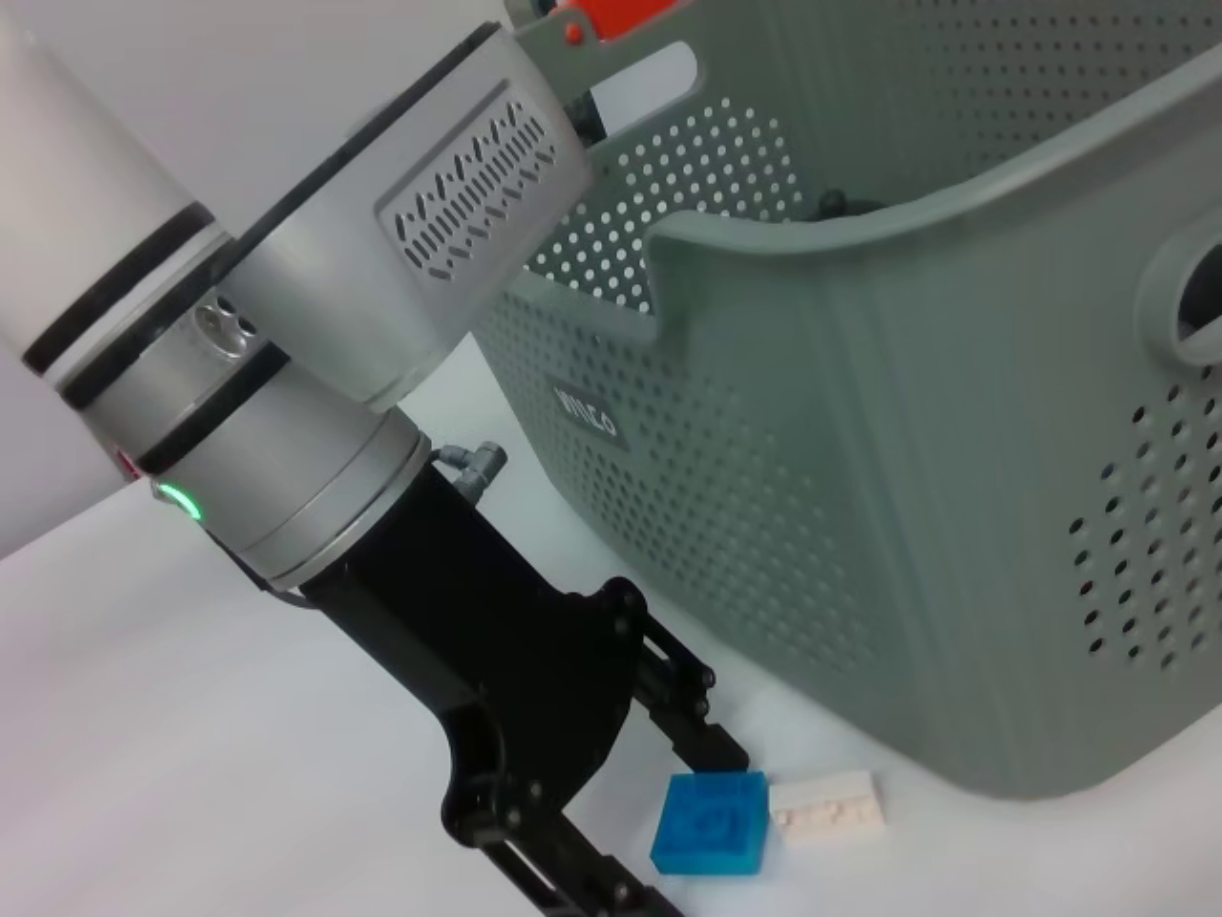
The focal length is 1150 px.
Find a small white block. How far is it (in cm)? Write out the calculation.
Position in the image: (829, 803)
Edge pixels: (772, 815), (881, 798)
Size in pixels = sqrt((881 - 772)^2 + (815 - 798)^2) = 110 px
Physical size: about 3.3 cm
Depth = focal length * physical size / size in pixels = 1150 * 3.3 / 110 = 34.5 cm
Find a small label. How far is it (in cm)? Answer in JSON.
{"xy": [583, 407], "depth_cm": 39.8}
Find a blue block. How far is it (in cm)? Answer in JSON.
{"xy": [711, 826], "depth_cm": 35.6}
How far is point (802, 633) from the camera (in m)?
0.35
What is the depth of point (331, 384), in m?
0.25
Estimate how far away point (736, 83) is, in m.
0.58
